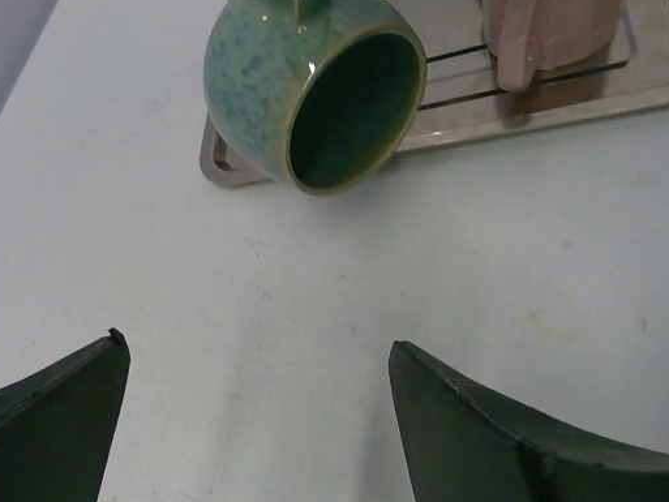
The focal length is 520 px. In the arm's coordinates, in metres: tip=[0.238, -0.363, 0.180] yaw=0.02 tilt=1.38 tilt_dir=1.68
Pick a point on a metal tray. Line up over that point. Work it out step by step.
Metal tray: at (642, 71)
Where the gripper would land: (384, 448)
Error right in the image ~ 0.177 m
Error up in the image ~ 0.210 m
Image right, in the arm's axes = (cos(yaw), sin(yaw)) = (cos(0.02), sin(0.02)) = (1.000, 0.020)
Image up, in the arm's axes = (-sin(yaw), cos(yaw)) = (-0.020, 1.000)
Move = error right * image right + error up * image up = 0.177 * (1.000, 0.020) + 0.210 * (-0.020, 1.000) = (0.173, 0.214) m
Goal = tip + move = (0.238, -0.363) + (0.173, 0.214) = (0.411, -0.149) m
Distance to move = sqrt(0.173**2 + 0.214**2) = 0.275 m
Lined up already (within 0.02 m)? 0.275 >= 0.02, so no
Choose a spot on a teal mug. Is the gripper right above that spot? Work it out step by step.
Teal mug: at (314, 71)
Where the gripper would land: (384, 448)
Error right in the image ~ 0.014 m, ignoring height (the point only appears left of the landing spot because of the viewpoint)
Error up in the image ~ 0.135 m
Image right, in the arm's axes = (cos(yaw), sin(yaw)) = (cos(0.02), sin(0.02)) = (1.000, 0.020)
Image up, in the arm's axes = (-sin(yaw), cos(yaw)) = (-0.020, 1.000)
Move = error right * image right + error up * image up = 0.014 * (1.000, 0.020) + 0.135 * (-0.020, 1.000) = (0.011, 0.135) m
Goal = tip + move = (0.238, -0.363) + (0.011, 0.135) = (0.249, -0.228) m
Distance to move = sqrt(0.011**2 + 0.135**2) = 0.135 m
Lined up (within 0.02 m)? 0.135 >= 0.02, so no
